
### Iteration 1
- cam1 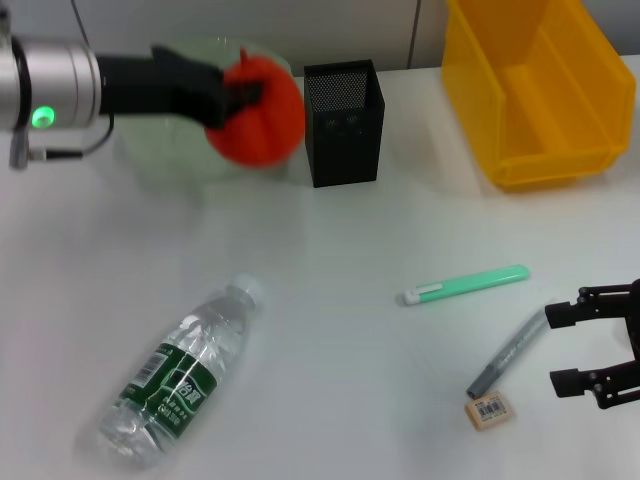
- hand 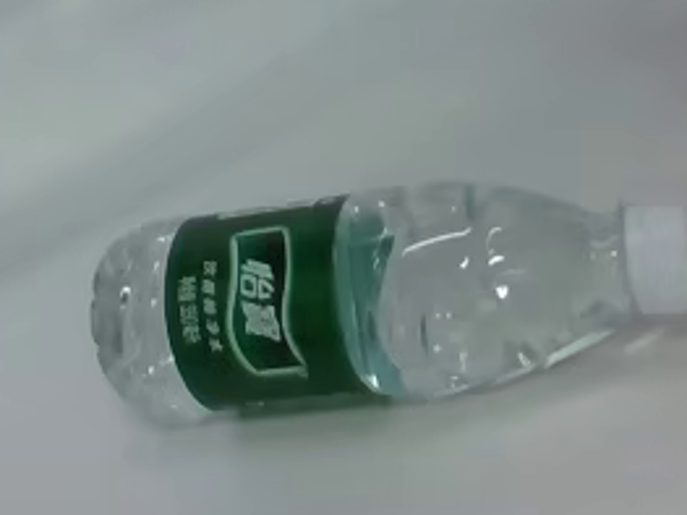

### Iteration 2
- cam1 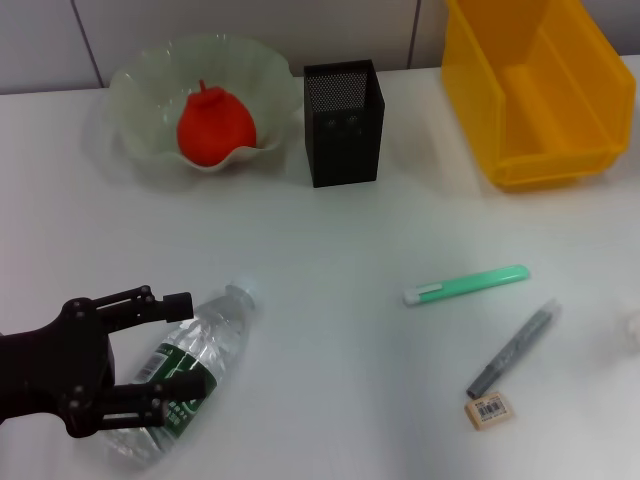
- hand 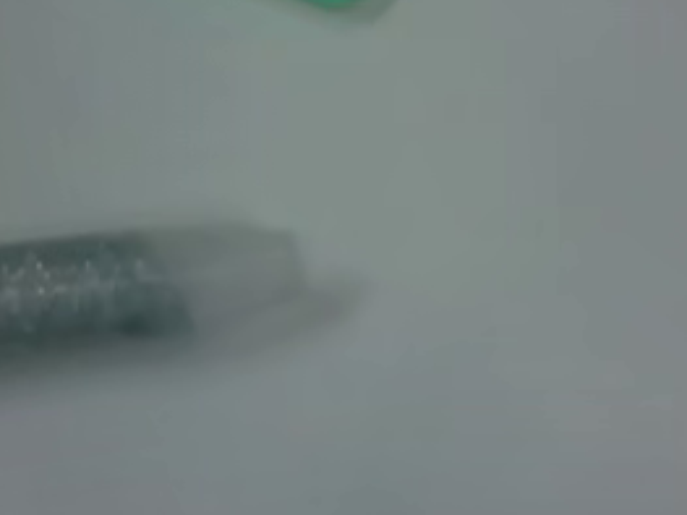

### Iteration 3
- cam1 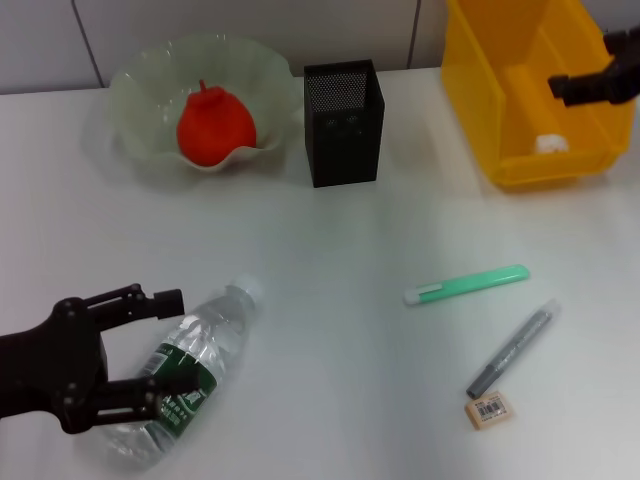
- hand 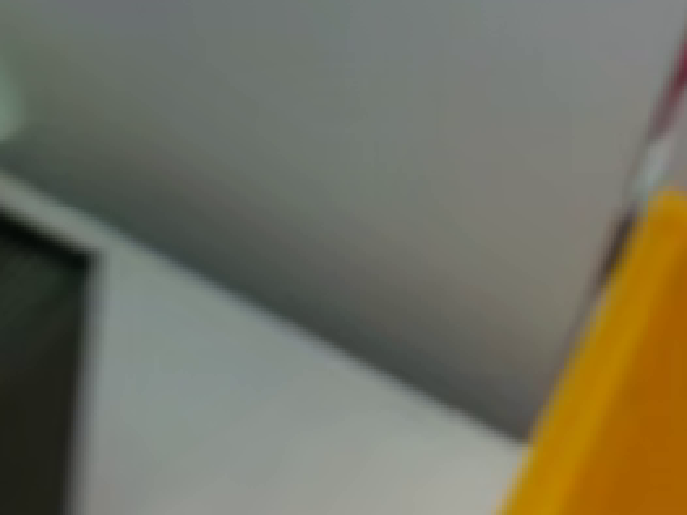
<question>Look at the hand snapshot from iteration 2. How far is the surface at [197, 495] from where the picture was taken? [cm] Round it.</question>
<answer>Relative to the camera, the surface at [197, 495] sits at a depth of 21cm.</answer>
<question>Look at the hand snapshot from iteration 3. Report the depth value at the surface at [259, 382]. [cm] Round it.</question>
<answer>The camera sees the surface at [259, 382] at a depth of 48cm.</answer>
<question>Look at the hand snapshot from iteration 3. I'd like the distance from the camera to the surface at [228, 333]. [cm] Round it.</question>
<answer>The depth of the surface at [228, 333] is 50cm.</answer>
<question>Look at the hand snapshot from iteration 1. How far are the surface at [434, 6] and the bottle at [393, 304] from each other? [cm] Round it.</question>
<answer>Straight-line distance, the surface at [434, 6] to the bottle at [393, 304]: 28cm.</answer>
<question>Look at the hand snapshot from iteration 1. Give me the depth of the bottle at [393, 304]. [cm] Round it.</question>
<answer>Seen from the camera, the bottle at [393, 304] lies at a depth of 43cm.</answer>
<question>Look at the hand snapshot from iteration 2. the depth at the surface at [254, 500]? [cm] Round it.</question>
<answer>The estimated depth of the surface at [254, 500] from the camera is 21cm.</answer>
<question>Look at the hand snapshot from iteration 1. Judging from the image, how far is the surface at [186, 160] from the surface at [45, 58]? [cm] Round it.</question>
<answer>Between the surface at [186, 160] and the surface at [45, 58], the distance is 17cm.</answer>
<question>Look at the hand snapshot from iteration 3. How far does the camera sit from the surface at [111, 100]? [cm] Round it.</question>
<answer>Measured from the camera, the surface at [111, 100] is 52cm away.</answer>
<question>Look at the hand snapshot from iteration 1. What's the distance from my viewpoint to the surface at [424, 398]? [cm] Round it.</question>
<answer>The distance from the camera to the surface at [424, 398] is 47cm.</answer>
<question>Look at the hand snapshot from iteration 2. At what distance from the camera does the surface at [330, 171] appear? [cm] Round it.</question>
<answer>The distance between the camera and the surface at [330, 171] comes out to 22cm.</answer>
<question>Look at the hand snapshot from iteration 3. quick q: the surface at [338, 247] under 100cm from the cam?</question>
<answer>Yes</answer>
